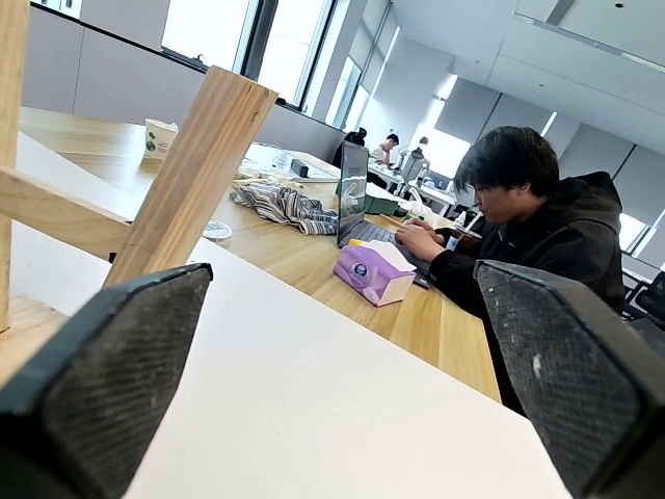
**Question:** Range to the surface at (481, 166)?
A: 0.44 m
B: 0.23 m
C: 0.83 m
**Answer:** C: 0.83 m

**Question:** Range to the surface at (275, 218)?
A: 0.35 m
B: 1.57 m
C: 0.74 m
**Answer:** C: 0.74 m

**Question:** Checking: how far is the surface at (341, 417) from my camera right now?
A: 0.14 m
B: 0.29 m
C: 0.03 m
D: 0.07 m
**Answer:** B: 0.29 m

